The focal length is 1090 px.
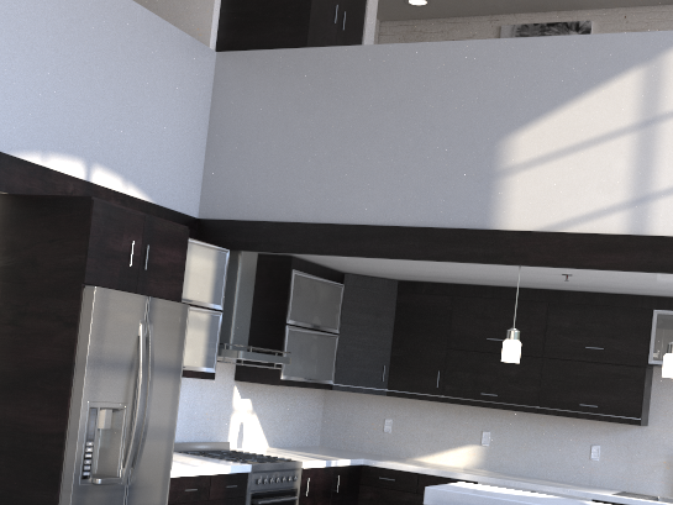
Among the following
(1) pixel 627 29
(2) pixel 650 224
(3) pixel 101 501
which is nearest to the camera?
(3) pixel 101 501

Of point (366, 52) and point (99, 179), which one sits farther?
point (366, 52)

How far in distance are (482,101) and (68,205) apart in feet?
8.37

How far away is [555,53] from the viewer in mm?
6320

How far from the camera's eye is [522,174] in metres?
6.29

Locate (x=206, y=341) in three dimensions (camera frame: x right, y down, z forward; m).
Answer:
(-0.79, 0.54, 6.61)

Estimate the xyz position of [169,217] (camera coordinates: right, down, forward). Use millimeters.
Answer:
(-1033, -214, 6758)

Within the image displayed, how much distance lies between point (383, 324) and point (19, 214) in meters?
3.88

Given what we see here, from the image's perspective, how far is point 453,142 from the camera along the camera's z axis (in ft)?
21.3

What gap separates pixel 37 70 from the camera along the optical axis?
5.61 metres

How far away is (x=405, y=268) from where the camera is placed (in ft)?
25.5

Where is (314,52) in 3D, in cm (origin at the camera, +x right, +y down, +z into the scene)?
(-15, -124, 694)

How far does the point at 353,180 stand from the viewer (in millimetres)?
6701

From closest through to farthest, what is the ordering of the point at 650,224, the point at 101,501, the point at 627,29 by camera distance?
the point at 101,501 → the point at 650,224 → the point at 627,29

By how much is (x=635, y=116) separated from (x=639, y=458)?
9.86 ft

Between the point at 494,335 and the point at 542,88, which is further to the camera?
the point at 494,335

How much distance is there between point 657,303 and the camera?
7.84 metres

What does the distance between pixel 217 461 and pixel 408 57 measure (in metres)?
2.67

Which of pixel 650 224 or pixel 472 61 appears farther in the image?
pixel 472 61

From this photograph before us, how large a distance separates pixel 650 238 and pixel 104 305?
2.88 metres

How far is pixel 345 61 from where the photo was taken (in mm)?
6842

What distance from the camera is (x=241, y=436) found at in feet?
25.6

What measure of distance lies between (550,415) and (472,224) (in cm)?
255
